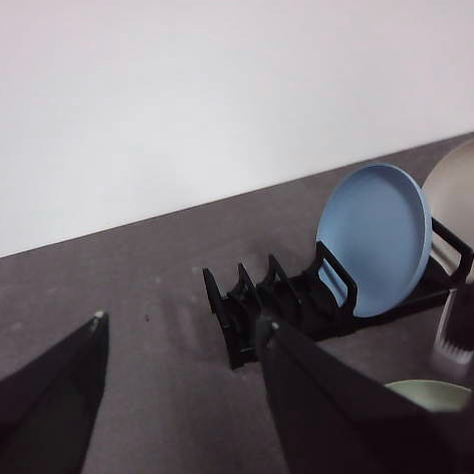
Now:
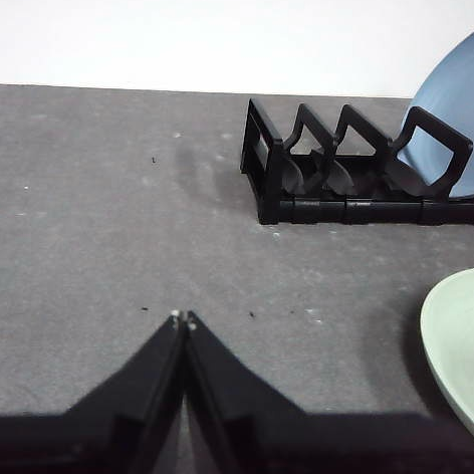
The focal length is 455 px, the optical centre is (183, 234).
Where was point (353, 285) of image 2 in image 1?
hidden
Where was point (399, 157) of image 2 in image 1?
[319, 274]
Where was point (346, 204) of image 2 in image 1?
hidden
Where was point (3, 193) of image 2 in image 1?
hidden
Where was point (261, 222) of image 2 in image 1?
[232, 368]
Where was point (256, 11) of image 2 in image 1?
[191, 147]
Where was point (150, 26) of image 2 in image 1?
[112, 182]
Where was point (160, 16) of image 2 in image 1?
[118, 173]
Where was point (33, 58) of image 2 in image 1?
[30, 229]
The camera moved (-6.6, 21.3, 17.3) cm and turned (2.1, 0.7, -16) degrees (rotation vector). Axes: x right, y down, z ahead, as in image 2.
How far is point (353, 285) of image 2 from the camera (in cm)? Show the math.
Same point in image 1: hidden, so can't triangulate
Estimated depth: about 33.7 cm
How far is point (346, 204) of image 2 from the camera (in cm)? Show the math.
Same point in image 1: hidden, so can't triangulate
Estimated depth: about 40.5 cm
